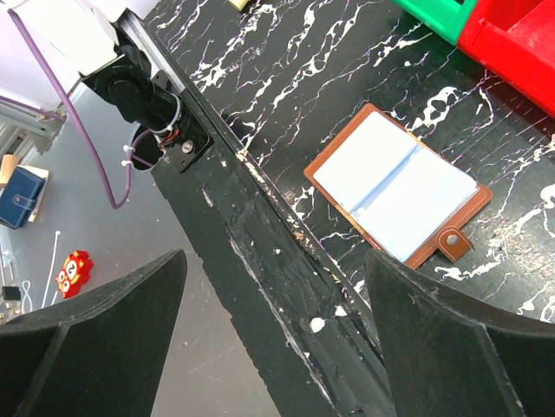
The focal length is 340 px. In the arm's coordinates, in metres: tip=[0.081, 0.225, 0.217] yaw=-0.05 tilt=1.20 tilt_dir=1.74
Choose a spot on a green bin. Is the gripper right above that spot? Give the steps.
Green bin: at (446, 16)
Spot straight below the gripper: (384, 285)
Offset right in the picture ≈ 0.087 m
Offset up in the picture ≈ 0.237 m
Picture right, in the arm's axes = (cos(yaw), sin(yaw)) = (cos(-0.05), sin(-0.05)) = (0.999, -0.050)
Picture up, in the arm's axes = (-sin(yaw), cos(yaw)) = (0.050, 0.999)
Move = offset right × picture right + offset up × picture up = 0.087 × (0.999, -0.050) + 0.237 × (0.050, 0.999) = (0.099, 0.232) m
Target = tip + move = (0.081, 0.225) + (0.099, 0.232) = (0.180, 0.457) m
Distance to move = √(0.099² + 0.232²) = 0.252 m
Lined up (within 0.02 m)? 0.252 ≥ 0.02, so no
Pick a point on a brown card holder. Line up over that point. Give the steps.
Brown card holder: at (447, 239)
Spot straight below the gripper: (384, 285)
Offset right in the picture ≈ 0.061 m
Offset up in the picture ≈ 0.033 m
Picture right, in the arm's axes = (cos(yaw), sin(yaw)) = (cos(-0.05), sin(-0.05)) = (0.999, -0.050)
Picture up, in the arm's axes = (-sin(yaw), cos(yaw)) = (0.050, 0.999)
Move = offset right × picture right + offset up × picture up = 0.061 × (0.999, -0.050) + 0.033 × (0.050, 0.999) = (0.063, 0.030) m
Target = tip + move = (0.081, 0.225) + (0.063, 0.030) = (0.144, 0.255) m
Distance to move = √(0.063² + 0.030²) = 0.070 m
Lined up before the move (within 0.02 m)? 0.070 ≥ 0.02, so no
